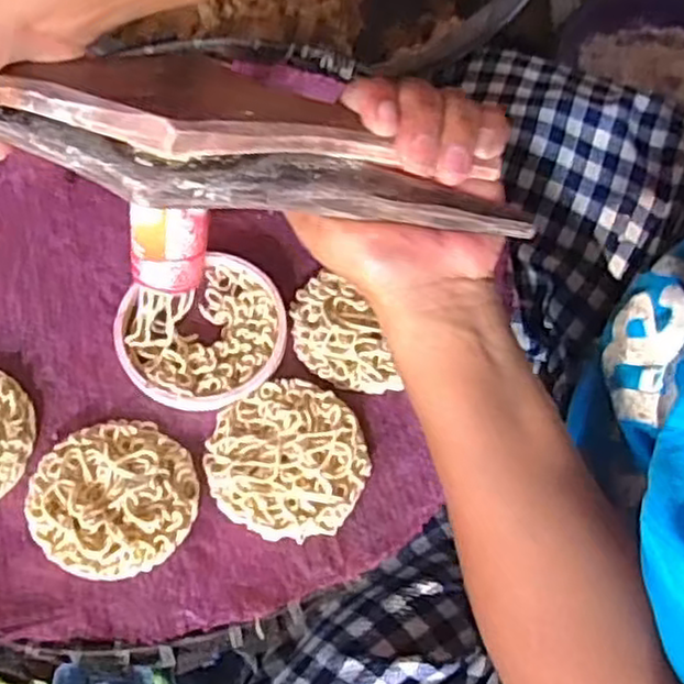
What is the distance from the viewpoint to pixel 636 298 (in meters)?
0.424

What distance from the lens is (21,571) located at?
358 millimetres

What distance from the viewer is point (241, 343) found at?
0.409 meters

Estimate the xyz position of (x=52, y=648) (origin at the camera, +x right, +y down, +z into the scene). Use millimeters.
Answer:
(-128, 136, 341)

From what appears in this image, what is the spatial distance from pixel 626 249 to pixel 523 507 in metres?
0.237

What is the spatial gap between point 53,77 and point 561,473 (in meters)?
0.260

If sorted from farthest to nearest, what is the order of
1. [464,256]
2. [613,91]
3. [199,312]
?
1. [613,91]
2. [199,312]
3. [464,256]

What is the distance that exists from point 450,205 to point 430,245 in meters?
0.019

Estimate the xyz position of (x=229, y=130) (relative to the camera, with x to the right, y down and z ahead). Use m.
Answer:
(-0.044, -0.081, 0.304)

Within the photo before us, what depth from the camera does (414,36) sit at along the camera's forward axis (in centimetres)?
76.0

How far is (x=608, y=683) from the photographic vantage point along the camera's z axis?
30.3cm

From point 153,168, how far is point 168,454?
0.143 meters

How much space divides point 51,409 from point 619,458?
284mm

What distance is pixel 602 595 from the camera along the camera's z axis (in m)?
0.313

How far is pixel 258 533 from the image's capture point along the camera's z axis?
14.47 inches

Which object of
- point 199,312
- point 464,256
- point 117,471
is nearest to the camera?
point 464,256

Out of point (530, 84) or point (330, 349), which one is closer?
point (330, 349)

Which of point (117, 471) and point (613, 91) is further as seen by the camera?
point (613, 91)

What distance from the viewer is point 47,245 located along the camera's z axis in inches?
17.15

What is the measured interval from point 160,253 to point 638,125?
13.24 inches

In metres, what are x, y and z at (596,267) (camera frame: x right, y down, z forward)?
(0.160, -0.046, 0.506)

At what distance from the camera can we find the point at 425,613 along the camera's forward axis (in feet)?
1.325
